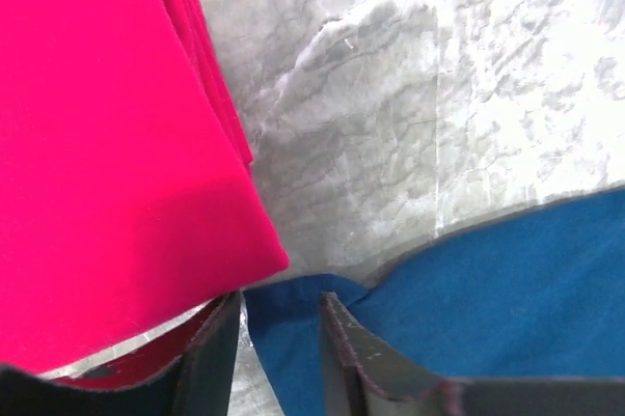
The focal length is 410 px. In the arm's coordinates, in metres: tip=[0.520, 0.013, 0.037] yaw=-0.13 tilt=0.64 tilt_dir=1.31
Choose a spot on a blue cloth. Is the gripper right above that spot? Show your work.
Blue cloth: at (520, 296)
Spot straight below the gripper: (275, 282)
Gap right in the picture: about 0.109 m
Gap up in the picture: about -0.009 m
Picture right, in the arm's axes = (cos(yaw), sin(yaw)) = (cos(-0.13), sin(-0.13)) = (0.992, -0.130)
Picture up, in the arm's axes = (-sin(yaw), cos(yaw)) = (0.130, 0.992)
Move = gap right * picture right + gap up * picture up = 0.109 * (0.992, -0.130) + (-0.009) * (0.130, 0.992) = (0.107, -0.023) m
New position = tip + move = (0.520, 0.013) + (0.107, -0.023) = (0.627, -0.010) m
Distance to move = sqrt(0.107^2 + (-0.023)^2) = 0.109 m
Lined up (within 0.02 m)? 0.109 >= 0.02, so no
